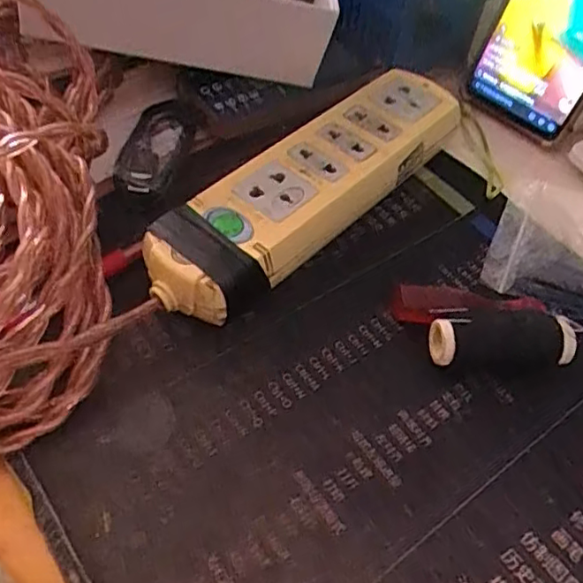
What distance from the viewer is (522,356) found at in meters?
0.29

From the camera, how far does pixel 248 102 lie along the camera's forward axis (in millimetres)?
366

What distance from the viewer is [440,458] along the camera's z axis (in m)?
0.27

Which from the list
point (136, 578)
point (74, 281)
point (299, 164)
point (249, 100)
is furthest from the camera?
point (249, 100)

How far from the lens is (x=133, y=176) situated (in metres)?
0.34

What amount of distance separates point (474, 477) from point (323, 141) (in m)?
0.19

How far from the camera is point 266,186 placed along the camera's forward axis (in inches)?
12.27

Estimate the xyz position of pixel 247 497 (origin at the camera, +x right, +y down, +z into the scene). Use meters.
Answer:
(-0.018, 0.084, 0.248)

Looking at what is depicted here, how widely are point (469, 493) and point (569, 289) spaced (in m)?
0.12

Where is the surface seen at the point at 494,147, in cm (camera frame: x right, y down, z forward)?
(13.4, -9.6, 40.4)

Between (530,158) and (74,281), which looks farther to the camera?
(530,158)

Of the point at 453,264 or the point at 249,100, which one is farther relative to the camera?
the point at 249,100

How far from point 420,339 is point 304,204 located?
8.8 centimetres

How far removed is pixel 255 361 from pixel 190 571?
9.3 cm

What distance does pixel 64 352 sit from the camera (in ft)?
0.84

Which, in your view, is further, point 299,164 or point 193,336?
point 299,164

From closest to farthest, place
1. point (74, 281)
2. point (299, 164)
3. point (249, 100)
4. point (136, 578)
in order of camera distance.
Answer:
point (136, 578) < point (74, 281) < point (299, 164) < point (249, 100)

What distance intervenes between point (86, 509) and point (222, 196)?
0.15m

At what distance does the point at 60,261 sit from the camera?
0.876 ft

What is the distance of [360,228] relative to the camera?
34.7 cm

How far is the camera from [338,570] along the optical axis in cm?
23.5

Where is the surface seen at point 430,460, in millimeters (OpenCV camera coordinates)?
(60, 73, 264)

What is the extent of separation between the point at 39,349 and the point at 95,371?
0.03 m
